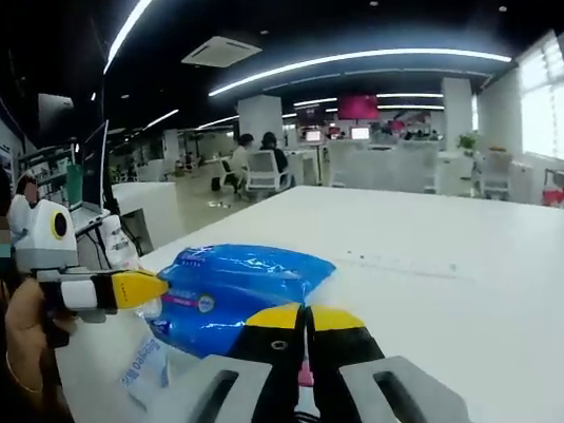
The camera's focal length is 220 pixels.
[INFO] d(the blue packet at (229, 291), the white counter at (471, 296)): 0.38 m.
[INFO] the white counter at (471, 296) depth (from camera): 0.25 m.
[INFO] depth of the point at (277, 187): 2.95 m.
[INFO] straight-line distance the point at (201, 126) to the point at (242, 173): 2.54 m.
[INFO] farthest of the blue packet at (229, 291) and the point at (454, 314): The point at (454, 314).
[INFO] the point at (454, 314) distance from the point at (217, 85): 5.39 m.
